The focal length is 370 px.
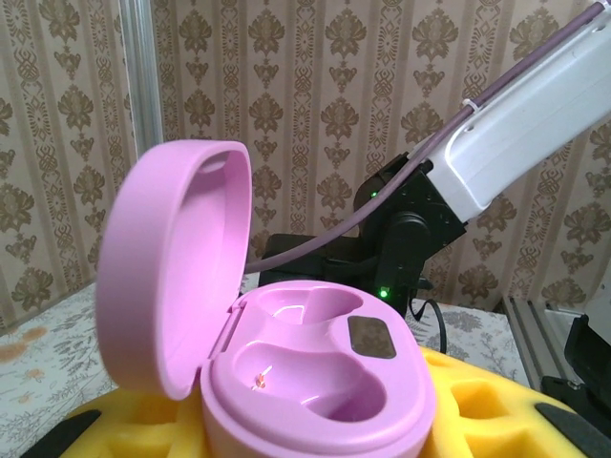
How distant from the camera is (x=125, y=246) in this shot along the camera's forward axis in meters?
0.061

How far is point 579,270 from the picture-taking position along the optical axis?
622mm

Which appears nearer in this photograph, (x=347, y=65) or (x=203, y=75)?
(x=347, y=65)

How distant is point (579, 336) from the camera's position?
0.361 m

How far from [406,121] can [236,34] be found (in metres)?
0.341

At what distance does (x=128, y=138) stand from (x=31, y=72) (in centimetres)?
21.0

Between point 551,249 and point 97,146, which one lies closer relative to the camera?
point 551,249

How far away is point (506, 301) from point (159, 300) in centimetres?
71.7

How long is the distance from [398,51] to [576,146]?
1.024ft

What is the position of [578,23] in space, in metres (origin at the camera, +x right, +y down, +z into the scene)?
(0.176, -0.135, 0.241)

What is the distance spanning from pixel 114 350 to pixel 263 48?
2.261ft

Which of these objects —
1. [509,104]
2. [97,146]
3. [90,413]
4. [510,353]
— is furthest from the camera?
[97,146]

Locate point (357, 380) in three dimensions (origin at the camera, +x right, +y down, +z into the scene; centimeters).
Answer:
(1.0, 3.0, 7.5)

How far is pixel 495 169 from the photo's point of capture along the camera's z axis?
0.837 ft

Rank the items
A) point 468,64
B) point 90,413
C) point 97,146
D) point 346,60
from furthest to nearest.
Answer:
point 97,146, point 346,60, point 468,64, point 90,413

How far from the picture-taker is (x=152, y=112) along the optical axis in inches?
29.38

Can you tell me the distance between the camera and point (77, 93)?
62.1 cm

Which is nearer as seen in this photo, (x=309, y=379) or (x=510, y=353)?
(x=309, y=379)

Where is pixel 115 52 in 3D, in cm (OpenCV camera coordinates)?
(-35.7, -32.9, 68.2)

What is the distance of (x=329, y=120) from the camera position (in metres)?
0.665

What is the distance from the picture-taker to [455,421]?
0.229ft

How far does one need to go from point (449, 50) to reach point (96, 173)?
0.645 meters

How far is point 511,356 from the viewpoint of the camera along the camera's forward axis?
526mm
